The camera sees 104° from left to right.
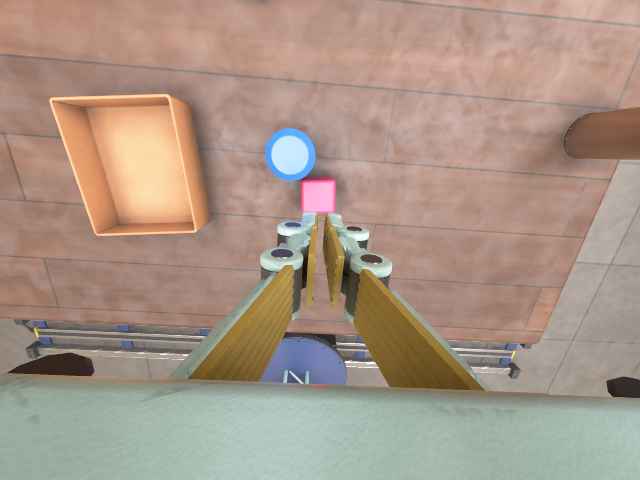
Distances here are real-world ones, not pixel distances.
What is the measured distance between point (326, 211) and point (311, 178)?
2.06 inches

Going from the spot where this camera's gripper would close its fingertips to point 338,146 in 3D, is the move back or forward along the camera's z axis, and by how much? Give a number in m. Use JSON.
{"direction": "forward", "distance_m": 0.186}

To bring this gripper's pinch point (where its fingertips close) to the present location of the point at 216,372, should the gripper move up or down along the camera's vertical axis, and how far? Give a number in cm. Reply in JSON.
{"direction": "down", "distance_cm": 3.3}

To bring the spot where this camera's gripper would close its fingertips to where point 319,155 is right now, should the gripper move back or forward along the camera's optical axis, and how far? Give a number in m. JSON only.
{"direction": "forward", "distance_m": 0.190}

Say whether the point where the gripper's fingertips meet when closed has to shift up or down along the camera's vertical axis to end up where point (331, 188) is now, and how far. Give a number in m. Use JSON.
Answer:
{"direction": "up", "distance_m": 0.072}

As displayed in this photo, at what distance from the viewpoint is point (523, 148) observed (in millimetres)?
392

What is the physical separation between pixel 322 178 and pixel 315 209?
0.151 feet

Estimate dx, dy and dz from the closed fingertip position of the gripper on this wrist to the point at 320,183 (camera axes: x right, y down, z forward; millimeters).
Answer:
(0, -78, 155)

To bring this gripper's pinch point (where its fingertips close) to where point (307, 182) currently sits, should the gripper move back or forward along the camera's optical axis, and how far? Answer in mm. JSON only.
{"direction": "forward", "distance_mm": 155}

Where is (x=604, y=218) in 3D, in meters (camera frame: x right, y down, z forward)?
(1.408, -0.106, 1.252)

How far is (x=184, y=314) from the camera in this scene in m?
0.48

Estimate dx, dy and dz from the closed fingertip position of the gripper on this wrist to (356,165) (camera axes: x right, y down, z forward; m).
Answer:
(0.056, -0.116, 0.196)

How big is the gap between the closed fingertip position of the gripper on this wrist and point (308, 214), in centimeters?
2.2

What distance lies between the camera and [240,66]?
1.147ft

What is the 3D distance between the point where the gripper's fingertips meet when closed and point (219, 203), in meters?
0.28

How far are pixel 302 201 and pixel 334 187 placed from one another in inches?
1.96

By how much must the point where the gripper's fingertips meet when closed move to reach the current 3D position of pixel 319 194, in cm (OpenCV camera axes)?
(-0.2, -6.4, 16.0)

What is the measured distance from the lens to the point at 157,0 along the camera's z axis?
1.063ft

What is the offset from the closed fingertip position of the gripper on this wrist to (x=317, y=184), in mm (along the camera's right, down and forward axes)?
(-4, -77, 155)

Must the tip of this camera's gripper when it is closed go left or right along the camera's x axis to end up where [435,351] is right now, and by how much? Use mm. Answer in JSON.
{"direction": "right", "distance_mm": 32}
